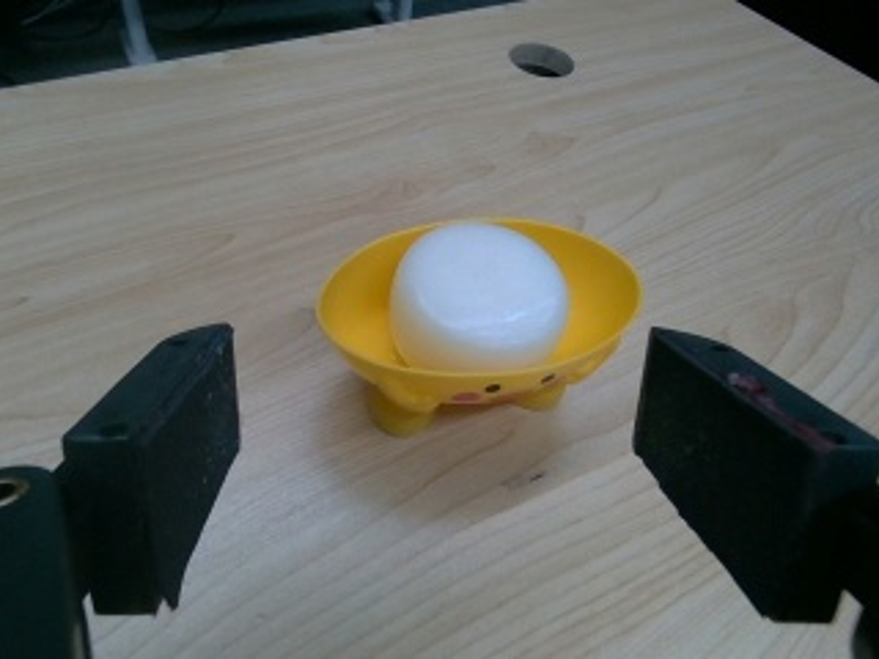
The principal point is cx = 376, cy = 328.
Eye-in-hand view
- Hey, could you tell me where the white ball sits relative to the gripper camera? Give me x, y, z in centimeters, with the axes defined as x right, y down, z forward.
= (3.6, -1.5, 21.1)
